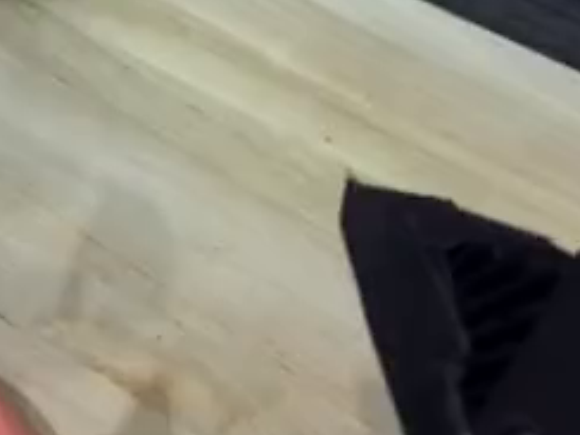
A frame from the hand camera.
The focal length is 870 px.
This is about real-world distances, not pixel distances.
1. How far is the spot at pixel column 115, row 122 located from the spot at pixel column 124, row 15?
7.9 cm
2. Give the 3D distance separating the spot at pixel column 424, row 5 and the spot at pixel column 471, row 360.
That's roughly 48.4 cm.
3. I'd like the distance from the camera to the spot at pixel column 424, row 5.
Around 58.7 cm.
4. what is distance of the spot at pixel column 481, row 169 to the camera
Depth: 55.2 cm.
